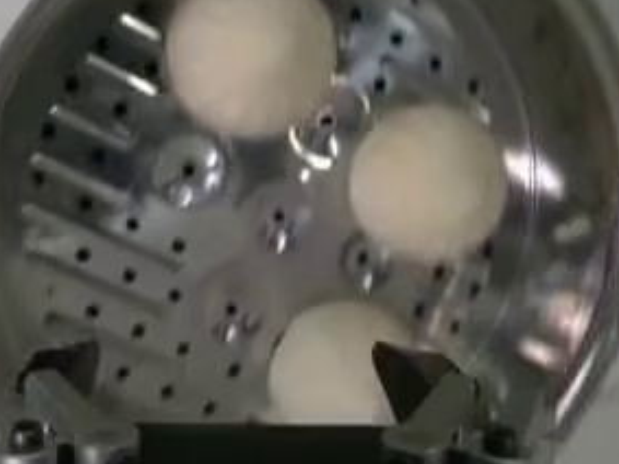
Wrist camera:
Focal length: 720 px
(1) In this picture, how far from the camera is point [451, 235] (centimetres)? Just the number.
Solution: 34.9
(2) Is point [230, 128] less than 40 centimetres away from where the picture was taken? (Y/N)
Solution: Y.
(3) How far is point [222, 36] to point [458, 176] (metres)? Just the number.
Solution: 0.125
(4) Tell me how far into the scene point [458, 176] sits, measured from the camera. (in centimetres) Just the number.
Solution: 33.7
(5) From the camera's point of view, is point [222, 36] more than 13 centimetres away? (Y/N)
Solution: Y.
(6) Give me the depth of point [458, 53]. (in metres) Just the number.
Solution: 0.371
